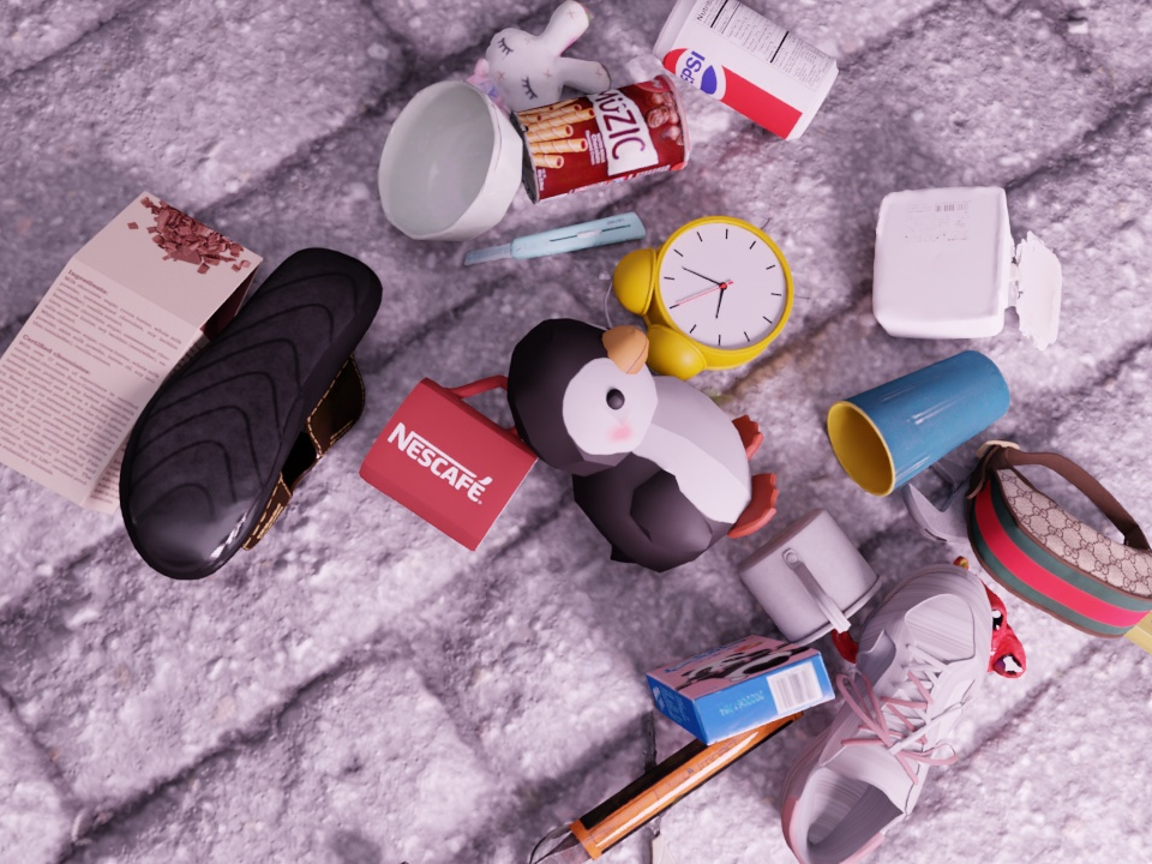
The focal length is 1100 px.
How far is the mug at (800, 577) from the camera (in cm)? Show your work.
Edge pixels: (776, 537), (848, 629)
True span ≈ 8.3 cm
Span in pixels = √((848 − 776)² + (629 − 537)²) = 117 px
Depth = focal length × true span / span in pixels = 1100 × 8.3 / 117 = 78.0 cm
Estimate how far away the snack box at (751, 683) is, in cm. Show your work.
Edge pixels: (657, 710), (820, 653)
True span ≈ 11.7 cm
Span in pixels = √((820 − 657)² + (710 − 653)²) = 173 px
Depth = focal length × true span / span in pixels = 1100 × 11.7 / 173 = 74.4 cm
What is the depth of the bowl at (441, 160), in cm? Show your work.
Edge pixels: (449, 80), (449, 240)
True span ≈ 11.7 cm
Span in pixels = 240 − 80 = 160 px
Depth = focal length × true span / span in pixels = 1100 × 11.7 / 160 = 80.4 cm
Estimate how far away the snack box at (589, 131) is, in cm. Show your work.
Edge pixels: (523, 156), (685, 118)
True span ≈ 12.5 cm
Span in pixels = √((685 − 523)² + (156 − 118)²) = 166 px
Depth = focal length × true span / span in pixels = 1100 × 12.5 / 166 = 82.8 cm
